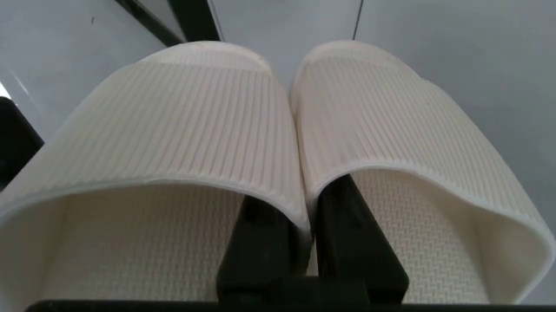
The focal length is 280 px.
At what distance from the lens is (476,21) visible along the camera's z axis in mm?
363

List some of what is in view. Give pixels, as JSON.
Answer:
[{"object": "cream ribbed foam slippers", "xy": [287, 130]}]
